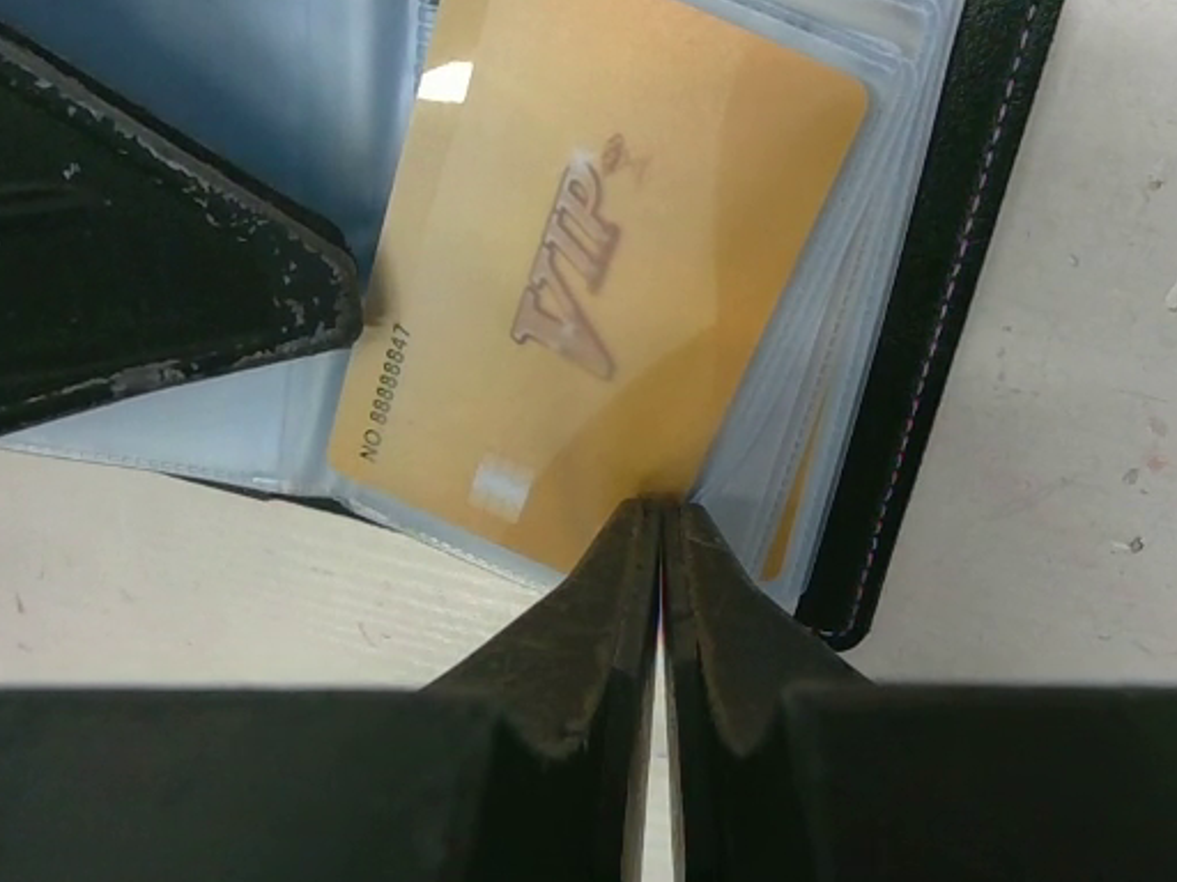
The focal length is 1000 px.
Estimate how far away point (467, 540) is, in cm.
15.6
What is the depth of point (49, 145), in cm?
11.0
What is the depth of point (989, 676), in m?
0.158
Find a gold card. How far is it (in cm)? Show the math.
Position in the image: (626, 134)
Edge pixels: (394, 189), (755, 344)
Span in pixels = sqrt((755 - 394)^2 + (344 - 189)^2) = 393 px
True span ≈ 5.5 cm
Distance = focal length * true span / span in pixels = 1000 * 5.5 / 393 = 14.0 cm
